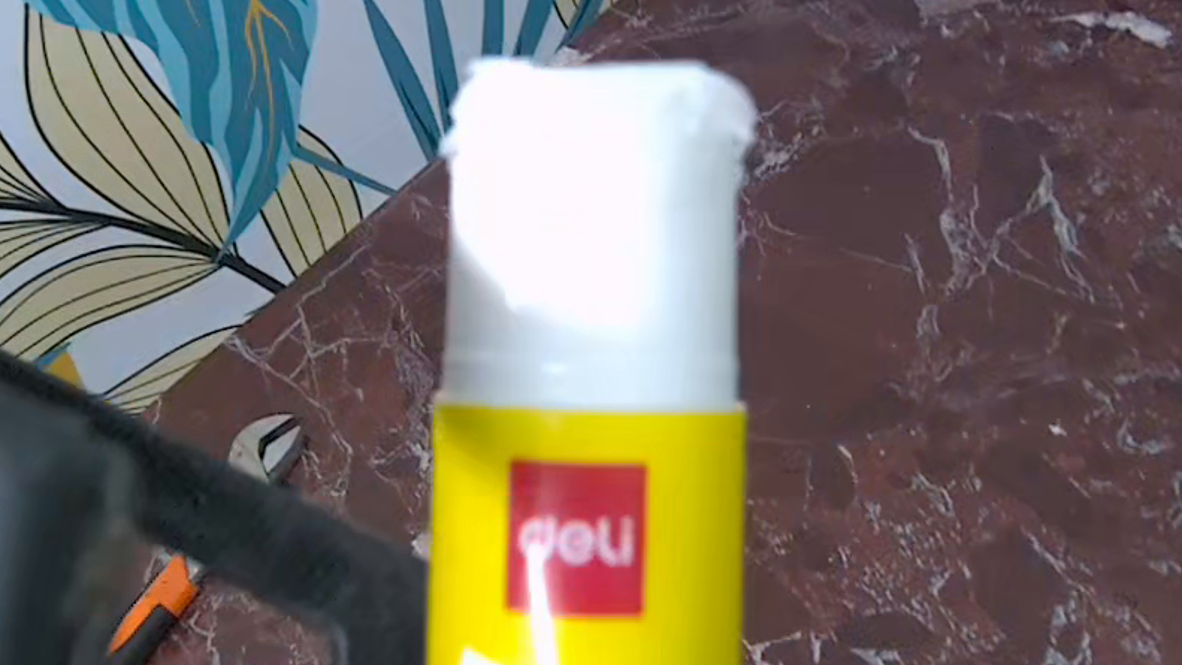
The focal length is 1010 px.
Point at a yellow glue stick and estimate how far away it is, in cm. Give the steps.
Location: (593, 426)
Endpoints: (429, 624), (740, 631)
Apparent size = √((740 - 429)² + (631 - 624)²) = 311 px
Actual size ≈ 2.3 cm
Distance = focal length × actual size / apparent size = 1010 × 2.3 / 311 = 7.5 cm
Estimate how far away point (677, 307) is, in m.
0.073
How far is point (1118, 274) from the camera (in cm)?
42.8
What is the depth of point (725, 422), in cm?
7.4
